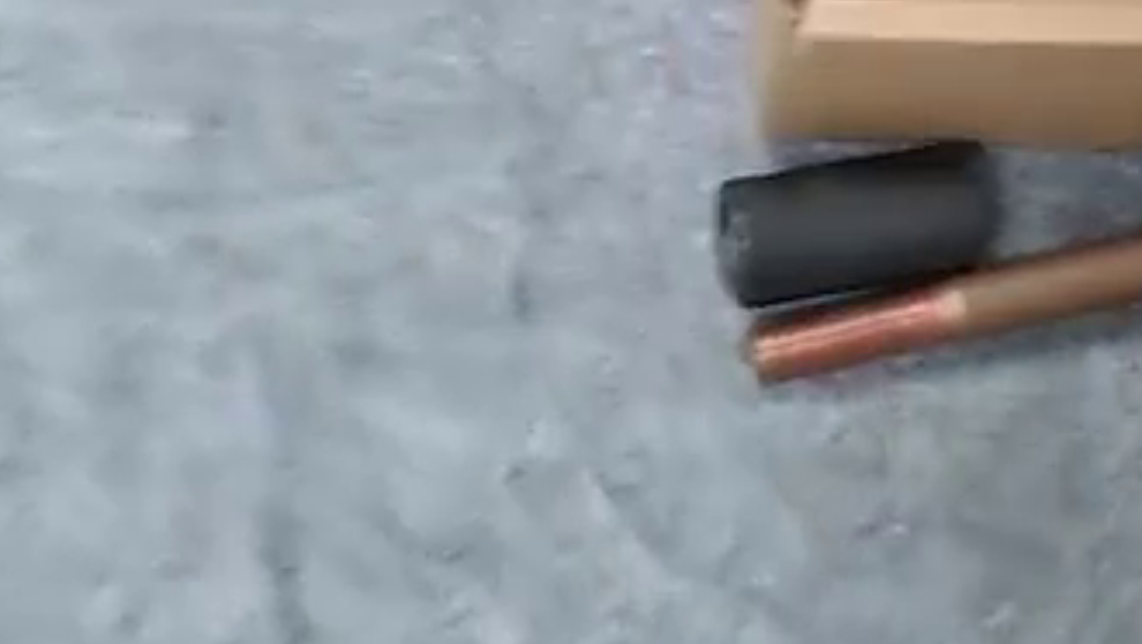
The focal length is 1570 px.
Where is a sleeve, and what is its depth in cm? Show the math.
Pixel: (859, 226)
Endpoints: (716, 252), (1002, 200)
Size in the image = √((1002 - 716)² + (252 - 200)²) = 291 px
Real size ≈ 4.1 cm
Depth = focal length × real size / size in the image = 1570 × 4.1 / 291 = 22.1 cm
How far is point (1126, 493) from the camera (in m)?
0.228
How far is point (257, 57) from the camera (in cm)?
23.2
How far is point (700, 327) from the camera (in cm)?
22.9
